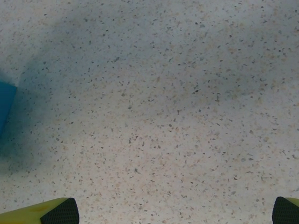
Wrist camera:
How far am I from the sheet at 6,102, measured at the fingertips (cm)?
29.8

